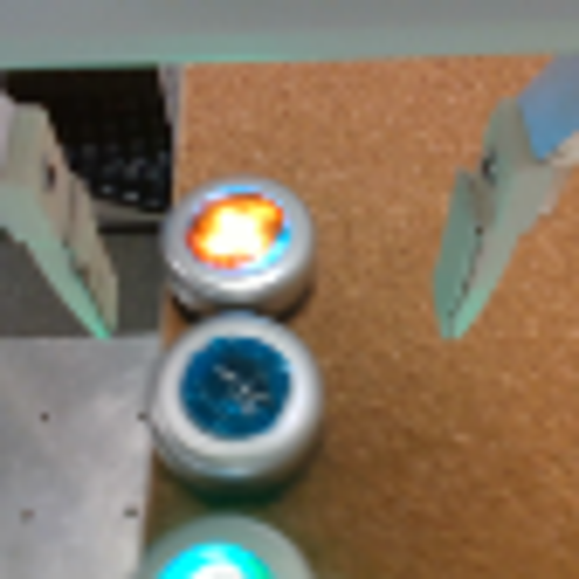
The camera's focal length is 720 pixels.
<question>What depth does the camera see the spot at [224, 417] at, in mm?</question>
<answer>263 mm</answer>
<question>Depth reading at the spot at [430, 334], in mm?</question>
<answer>329 mm</answer>
<question>Tell me if the spot at [31, 348] is farther away than the spot at [320, 224]. Return a boolean.</question>
<answer>True</answer>
<question>What's the camera's distance to the spot at [348, 79], in mm?</question>
<answer>413 mm</answer>
<question>How far is the spot at [31, 348] away from the spot at [417, 382], in mm?</question>
<answer>605 mm</answer>
<question>How far away from the viewer does the spot at [417, 382] sit, in mm?</question>
<answer>317 mm</answer>
